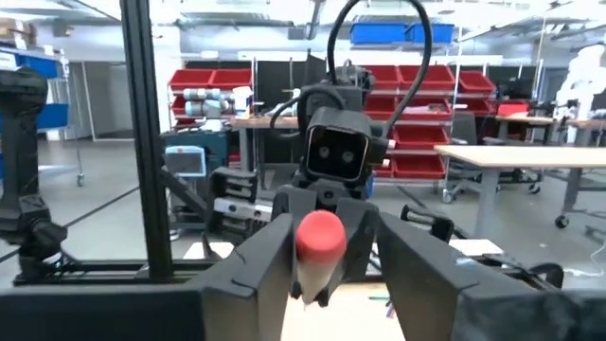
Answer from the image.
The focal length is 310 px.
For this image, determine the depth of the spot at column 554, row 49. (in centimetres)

~481.6 centimetres.

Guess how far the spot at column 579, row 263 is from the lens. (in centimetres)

~216.0 centimetres.

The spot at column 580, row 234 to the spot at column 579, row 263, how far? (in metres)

~0.652 metres.

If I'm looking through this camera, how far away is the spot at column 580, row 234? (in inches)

~103.5 inches.

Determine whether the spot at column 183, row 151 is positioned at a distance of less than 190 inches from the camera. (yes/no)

Yes.

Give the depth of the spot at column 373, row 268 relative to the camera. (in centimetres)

~62.2 centimetres.

